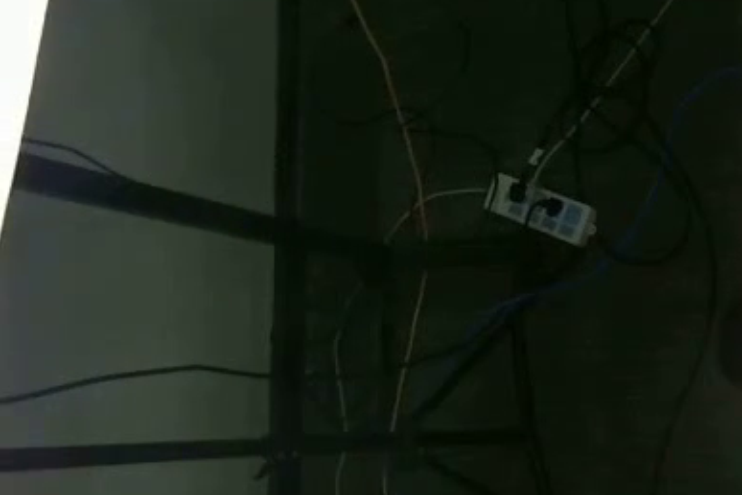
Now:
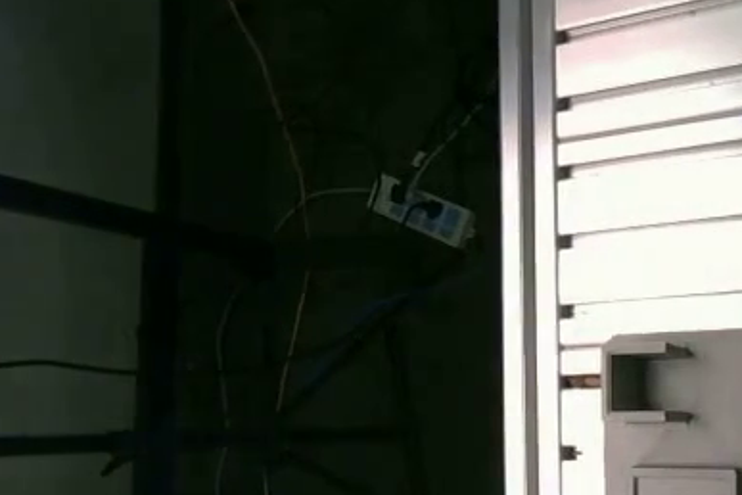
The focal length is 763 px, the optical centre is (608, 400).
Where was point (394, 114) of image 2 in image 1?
[510, 112]
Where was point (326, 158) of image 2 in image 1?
[441, 159]
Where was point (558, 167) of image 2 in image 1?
out of view
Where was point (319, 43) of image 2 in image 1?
[432, 45]
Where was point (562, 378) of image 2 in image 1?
out of view
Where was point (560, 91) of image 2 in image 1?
out of view
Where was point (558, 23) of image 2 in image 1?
out of view
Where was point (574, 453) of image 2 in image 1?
out of view
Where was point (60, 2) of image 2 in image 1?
[191, 19]
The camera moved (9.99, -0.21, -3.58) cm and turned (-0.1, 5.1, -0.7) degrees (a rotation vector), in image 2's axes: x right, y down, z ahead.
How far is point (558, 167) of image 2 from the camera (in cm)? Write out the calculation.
In image 1: out of view, so can't triangulate
Estimated depth ≈ 41.1 cm
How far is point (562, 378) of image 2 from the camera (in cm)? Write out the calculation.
In image 1: out of view, so can't triangulate
Estimated depth ≈ 40.6 cm
